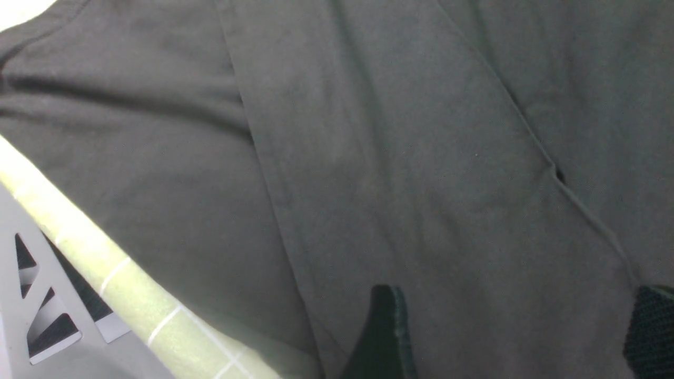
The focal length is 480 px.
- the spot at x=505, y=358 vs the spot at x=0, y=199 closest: the spot at x=505, y=358
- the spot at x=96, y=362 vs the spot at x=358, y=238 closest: the spot at x=358, y=238
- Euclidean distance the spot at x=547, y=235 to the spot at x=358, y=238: 111 mm
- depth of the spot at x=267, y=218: 308 mm
